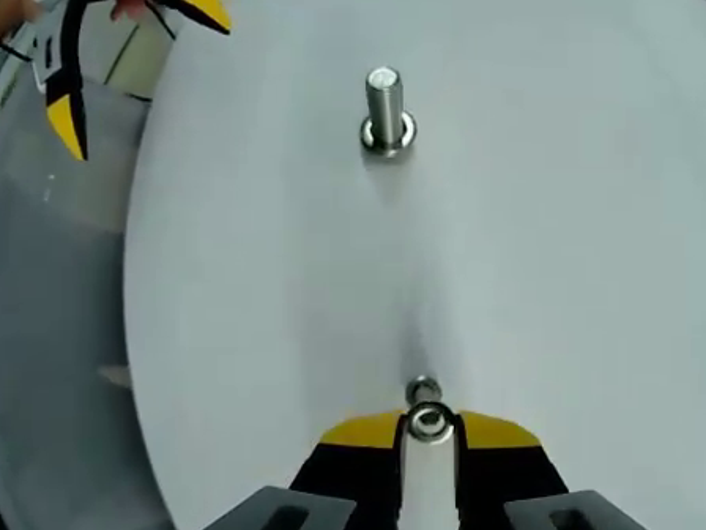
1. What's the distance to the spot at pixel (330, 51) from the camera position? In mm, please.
Its depth is about 243 millimeters.
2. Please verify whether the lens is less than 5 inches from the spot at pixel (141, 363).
No
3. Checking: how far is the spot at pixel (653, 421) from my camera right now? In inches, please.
It's roughly 5.5 inches from the lens.
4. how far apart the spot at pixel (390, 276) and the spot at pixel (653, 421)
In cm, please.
Straight line: 21.3 centimeters.
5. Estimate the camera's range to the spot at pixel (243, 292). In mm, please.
Looks like 207 millimeters.
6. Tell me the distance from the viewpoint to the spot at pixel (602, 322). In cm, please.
Roughly 16.4 centimeters.
